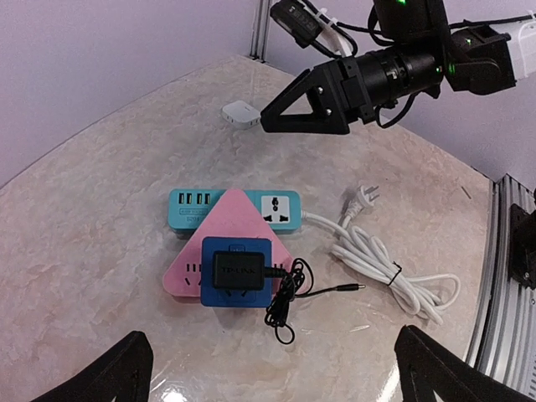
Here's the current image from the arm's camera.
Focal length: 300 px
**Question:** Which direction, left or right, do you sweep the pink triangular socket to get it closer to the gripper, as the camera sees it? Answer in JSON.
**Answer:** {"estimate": "right"}

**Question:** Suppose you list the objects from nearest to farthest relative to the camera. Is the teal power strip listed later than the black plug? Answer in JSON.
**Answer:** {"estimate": "yes"}

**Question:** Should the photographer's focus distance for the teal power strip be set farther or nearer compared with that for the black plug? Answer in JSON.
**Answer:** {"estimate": "farther"}

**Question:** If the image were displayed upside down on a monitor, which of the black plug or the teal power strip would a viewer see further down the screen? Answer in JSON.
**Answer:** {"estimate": "the teal power strip"}

